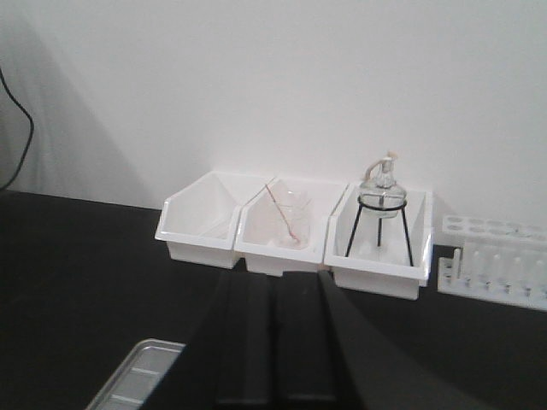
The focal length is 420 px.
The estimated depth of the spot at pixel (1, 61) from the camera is 1.057 meters.
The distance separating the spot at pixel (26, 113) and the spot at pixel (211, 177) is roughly 0.545 meters.
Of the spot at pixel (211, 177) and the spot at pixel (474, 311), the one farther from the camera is the spot at pixel (211, 177).
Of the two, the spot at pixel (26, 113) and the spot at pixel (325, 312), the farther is the spot at pixel (26, 113).
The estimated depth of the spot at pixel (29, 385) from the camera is 0.527 meters.
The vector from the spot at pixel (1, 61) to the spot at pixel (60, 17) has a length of 0.233 meters.
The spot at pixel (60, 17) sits 0.954 meters from the camera.
